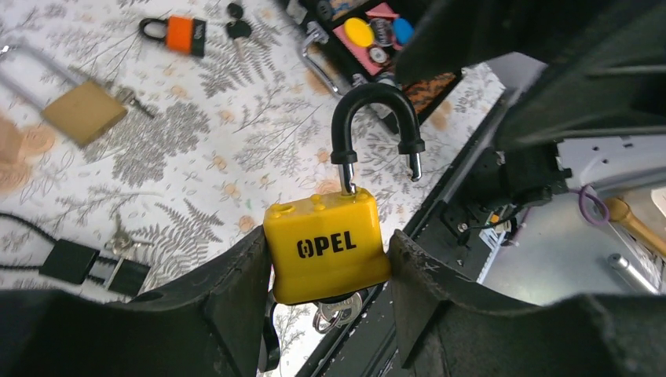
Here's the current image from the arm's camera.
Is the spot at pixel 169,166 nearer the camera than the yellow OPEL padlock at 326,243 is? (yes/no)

No.

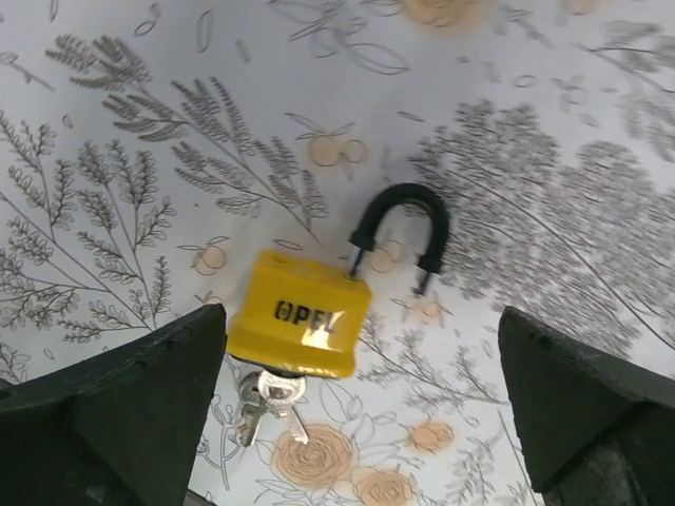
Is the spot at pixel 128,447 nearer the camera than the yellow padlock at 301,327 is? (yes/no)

Yes.

